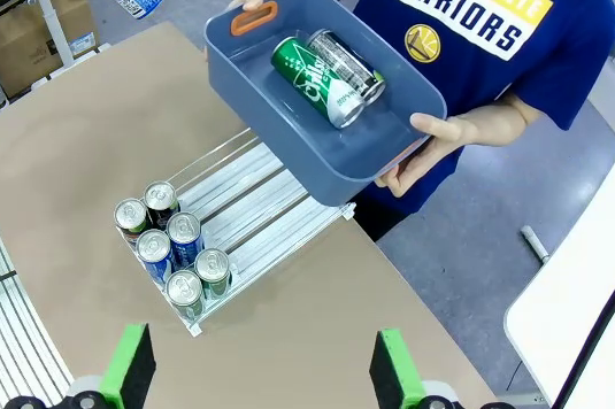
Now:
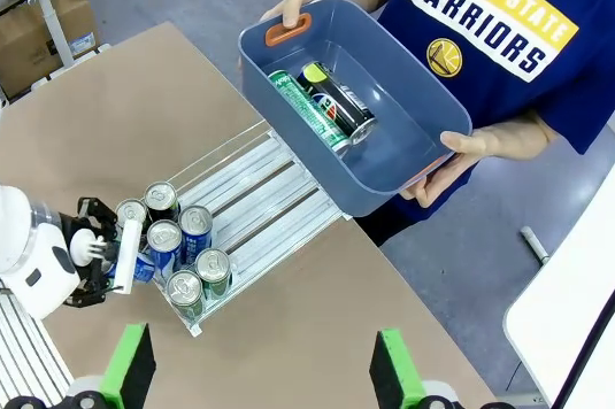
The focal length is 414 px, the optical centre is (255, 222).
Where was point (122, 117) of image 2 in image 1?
[122, 117]
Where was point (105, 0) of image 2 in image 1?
[105, 0]
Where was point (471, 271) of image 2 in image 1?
[472, 271]
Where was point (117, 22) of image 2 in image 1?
[117, 21]
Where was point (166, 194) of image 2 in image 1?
[165, 194]
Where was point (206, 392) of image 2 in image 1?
[206, 391]
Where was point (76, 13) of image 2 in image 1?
[76, 12]
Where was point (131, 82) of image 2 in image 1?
[131, 81]
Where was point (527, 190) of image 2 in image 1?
[527, 189]
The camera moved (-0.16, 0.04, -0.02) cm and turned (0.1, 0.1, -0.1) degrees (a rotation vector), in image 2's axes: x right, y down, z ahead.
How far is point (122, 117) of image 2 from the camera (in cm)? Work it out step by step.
In image 1: (122, 117)
Lens distortion: too large to triangulate
Depth by eye ≈ 84.6 cm
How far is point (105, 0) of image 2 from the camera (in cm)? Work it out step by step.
In image 1: (105, 0)
Lens distortion: too large to triangulate
Depth by eye ≈ 218.3 cm
